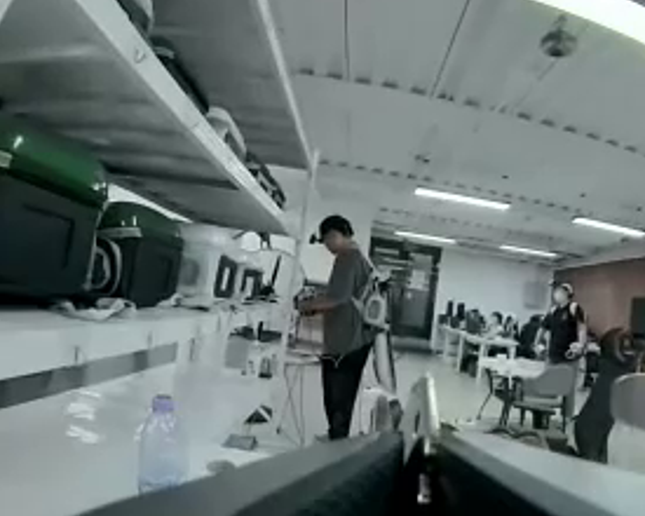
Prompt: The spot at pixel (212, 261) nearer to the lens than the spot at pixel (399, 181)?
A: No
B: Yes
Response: B

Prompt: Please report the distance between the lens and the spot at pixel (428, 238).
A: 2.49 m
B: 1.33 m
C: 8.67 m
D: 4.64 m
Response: D

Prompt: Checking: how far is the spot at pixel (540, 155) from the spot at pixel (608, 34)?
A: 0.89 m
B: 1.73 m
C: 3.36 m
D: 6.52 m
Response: B

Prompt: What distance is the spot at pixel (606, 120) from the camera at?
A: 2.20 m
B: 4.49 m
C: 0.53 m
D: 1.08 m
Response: A

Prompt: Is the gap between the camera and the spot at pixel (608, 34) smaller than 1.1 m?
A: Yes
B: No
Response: B

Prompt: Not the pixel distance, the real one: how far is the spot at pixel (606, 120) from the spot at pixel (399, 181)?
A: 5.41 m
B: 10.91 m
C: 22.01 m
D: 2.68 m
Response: D

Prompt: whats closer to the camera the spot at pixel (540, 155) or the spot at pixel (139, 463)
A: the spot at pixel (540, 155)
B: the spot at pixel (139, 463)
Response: B

